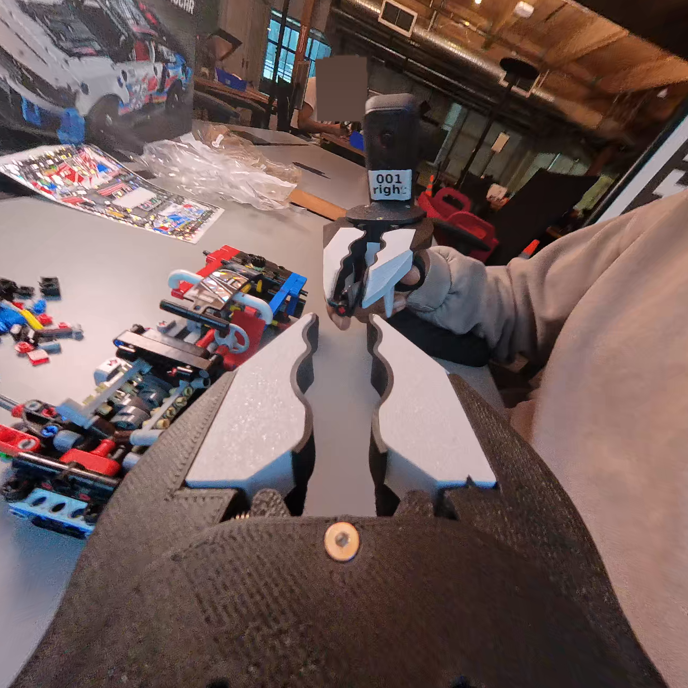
Along the camera's viewing axis, pixel (x=31, y=502) is 121 millimeters out.
Subtracting the depth of the grey table at (x=111, y=268) from that of the printed sheet at (x=111, y=190) gives 114 millimeters.
The camera's distance to pixel (x=494, y=674) comes out to 37 millimeters.
A straight line from the printed sheet at (x=111, y=190) to the grey table at (x=111, y=268) would be 200 millimeters long.
As far as I can tell, pixel (x=429, y=476) is 65 millimeters from the camera.
Of pixel (x=293, y=457) and pixel (x=393, y=505), the shallower in depth is pixel (x=293, y=457).
Of the pair pixel (x=206, y=30) and pixel (x=80, y=277), the one farther out is pixel (x=206, y=30).
